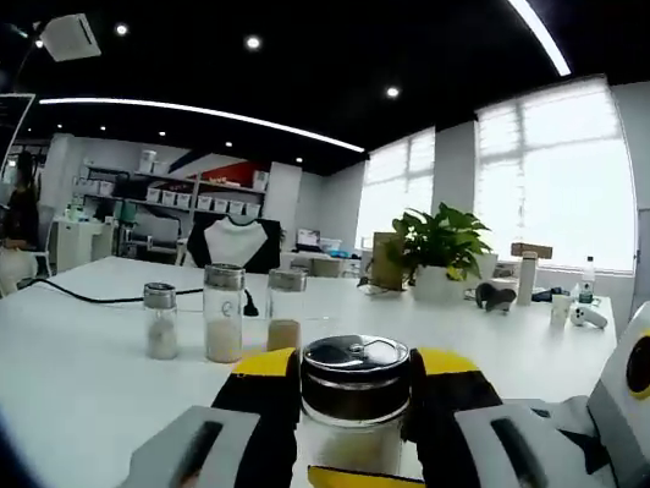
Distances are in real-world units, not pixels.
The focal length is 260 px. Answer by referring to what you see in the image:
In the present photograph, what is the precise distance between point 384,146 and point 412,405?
172.22 inches

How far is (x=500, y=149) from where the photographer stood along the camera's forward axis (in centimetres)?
209.6

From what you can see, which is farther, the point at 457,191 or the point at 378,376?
the point at 457,191

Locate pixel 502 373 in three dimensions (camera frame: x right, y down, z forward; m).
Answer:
(0.254, 0.197, 0.276)

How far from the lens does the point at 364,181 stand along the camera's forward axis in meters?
4.491

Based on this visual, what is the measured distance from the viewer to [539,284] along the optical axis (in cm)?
159.2

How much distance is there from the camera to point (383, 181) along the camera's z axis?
157.31 inches

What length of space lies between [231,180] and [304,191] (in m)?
1.633

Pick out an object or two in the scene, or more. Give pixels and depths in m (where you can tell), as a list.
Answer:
- white table (69, 374)
- black cable (94, 301)
- potted plant (441, 246): 0.835 m
- seasoning bottle (353, 377): 0.087 m

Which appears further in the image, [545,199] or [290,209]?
[290,209]

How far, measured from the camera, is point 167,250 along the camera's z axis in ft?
11.738

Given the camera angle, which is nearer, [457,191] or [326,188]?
[457,191]

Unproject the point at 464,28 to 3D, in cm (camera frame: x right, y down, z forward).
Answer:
(117.1, -193.8, 142.8)

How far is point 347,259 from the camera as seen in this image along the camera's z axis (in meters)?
3.290

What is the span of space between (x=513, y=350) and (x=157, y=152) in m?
5.910

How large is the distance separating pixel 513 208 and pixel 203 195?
499.5 cm

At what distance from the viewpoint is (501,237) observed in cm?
206.6

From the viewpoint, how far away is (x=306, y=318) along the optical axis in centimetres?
55.0
